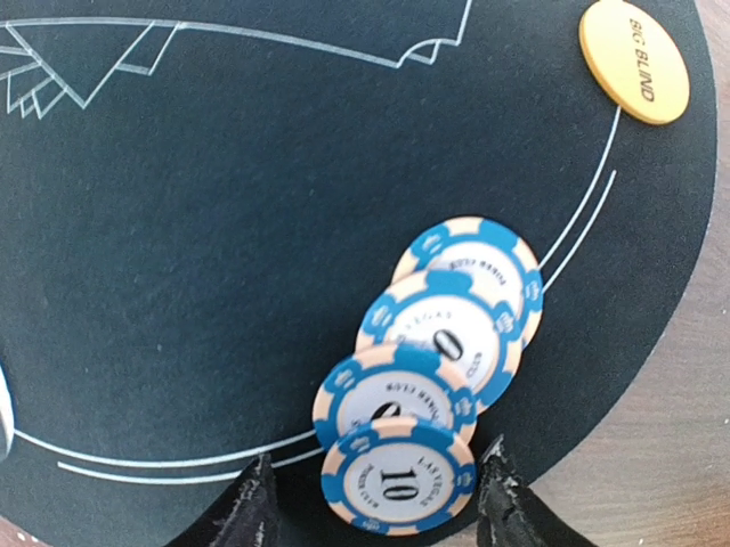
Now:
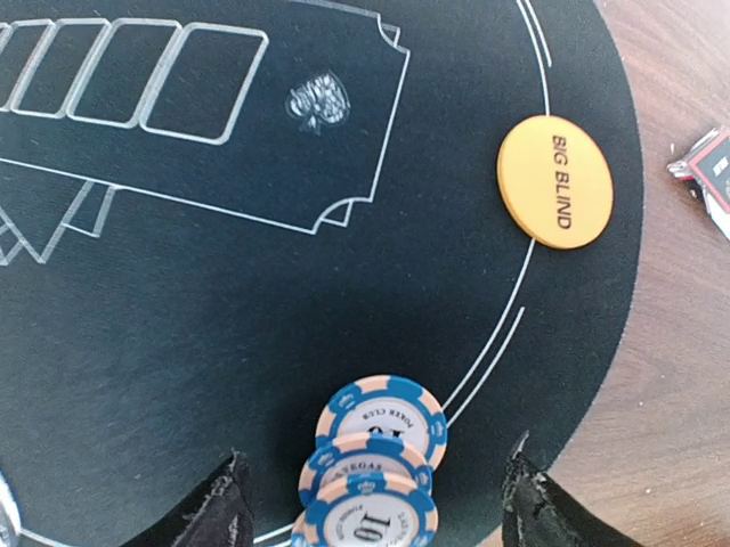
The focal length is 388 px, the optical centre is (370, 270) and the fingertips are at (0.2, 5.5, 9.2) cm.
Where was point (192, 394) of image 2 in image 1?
[242, 235]
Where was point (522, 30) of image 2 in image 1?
out of view
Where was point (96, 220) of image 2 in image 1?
[153, 60]
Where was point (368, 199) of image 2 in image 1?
[455, 43]
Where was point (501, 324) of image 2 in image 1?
[594, 183]
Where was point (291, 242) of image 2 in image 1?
[373, 73]
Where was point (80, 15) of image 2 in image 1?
out of view
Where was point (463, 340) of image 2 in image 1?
[558, 193]
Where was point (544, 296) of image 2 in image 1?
[634, 165]
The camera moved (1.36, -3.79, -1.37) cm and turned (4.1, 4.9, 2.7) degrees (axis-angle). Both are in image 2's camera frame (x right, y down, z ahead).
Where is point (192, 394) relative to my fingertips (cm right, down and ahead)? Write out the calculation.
Same point in image 1: (242, 235)
Lens distortion: too large to triangulate
Depth ≈ 10.4 cm
Right of the camera ≈ -5.4 cm
Down from the camera ≈ 3.7 cm
From the fingertips = (right, down, depth) − fingertips = (-5.4, 3.7, 10.4) − (0.2, 5.5, 9.2) = (-5.6, -1.8, 1.2) cm
Between the fingers? no
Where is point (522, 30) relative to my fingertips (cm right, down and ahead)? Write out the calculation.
Same point in image 1: out of view, so can't triangulate
Depth ≈ 13.1 cm
Right of the camera ≈ 6.3 cm
Down from the camera ≈ -10.0 cm
From the fingertips = (right, down, depth) − fingertips = (6.3, -10.0, 13.1) − (0.2, 5.5, 9.2) = (6.1, -15.5, 3.9) cm
Between the fingers? no
